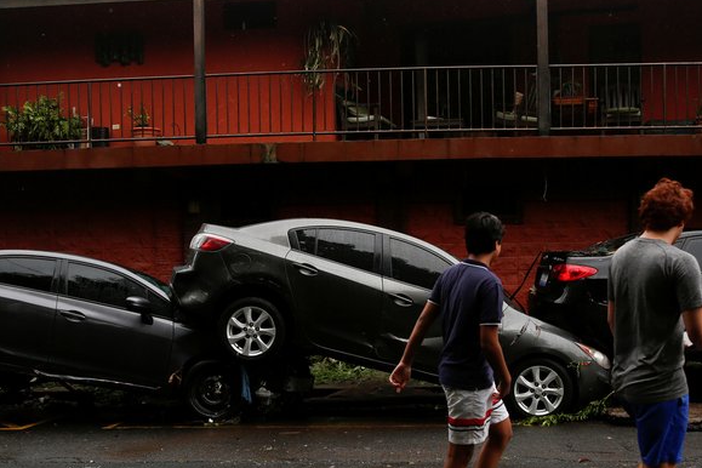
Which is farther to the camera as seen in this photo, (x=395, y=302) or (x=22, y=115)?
(x=22, y=115)

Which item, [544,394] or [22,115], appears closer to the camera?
[544,394]

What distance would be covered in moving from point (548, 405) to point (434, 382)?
3.67ft

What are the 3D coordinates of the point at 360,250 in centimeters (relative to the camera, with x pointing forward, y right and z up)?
(855, 9, -16)

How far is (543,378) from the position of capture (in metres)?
8.23

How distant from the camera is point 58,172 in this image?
13.7 metres

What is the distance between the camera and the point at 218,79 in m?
14.5

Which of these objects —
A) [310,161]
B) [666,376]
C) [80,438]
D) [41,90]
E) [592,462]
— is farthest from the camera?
[41,90]

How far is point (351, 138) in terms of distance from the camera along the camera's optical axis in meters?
14.1

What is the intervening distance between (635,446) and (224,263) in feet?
12.7

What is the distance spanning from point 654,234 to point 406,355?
1.35 m

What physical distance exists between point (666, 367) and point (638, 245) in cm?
55

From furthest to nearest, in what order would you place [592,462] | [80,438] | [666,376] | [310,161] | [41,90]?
[41,90], [310,161], [80,438], [592,462], [666,376]

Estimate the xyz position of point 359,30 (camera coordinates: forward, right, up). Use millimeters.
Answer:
(14677, 146, 3222)

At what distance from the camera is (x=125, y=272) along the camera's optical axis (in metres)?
9.05

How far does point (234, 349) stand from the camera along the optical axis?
27.1 ft

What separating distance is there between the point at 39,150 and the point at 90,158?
0.82 meters

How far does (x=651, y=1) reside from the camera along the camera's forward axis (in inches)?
555

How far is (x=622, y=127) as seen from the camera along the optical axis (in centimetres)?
1220

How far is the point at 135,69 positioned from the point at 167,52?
60 cm

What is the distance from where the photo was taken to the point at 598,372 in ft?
27.1

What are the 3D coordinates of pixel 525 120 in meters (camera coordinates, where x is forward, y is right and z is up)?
(13.06, 2.51, 1.63)
